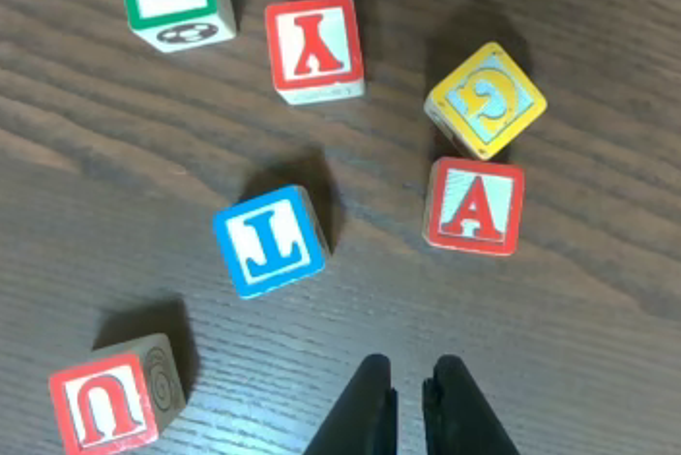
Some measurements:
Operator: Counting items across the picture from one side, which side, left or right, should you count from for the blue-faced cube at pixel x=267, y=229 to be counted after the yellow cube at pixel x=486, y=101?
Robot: right
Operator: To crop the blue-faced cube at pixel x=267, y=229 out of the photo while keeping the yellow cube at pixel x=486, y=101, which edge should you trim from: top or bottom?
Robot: bottom
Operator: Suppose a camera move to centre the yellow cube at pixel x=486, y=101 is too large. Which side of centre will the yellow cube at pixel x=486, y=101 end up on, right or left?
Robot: left
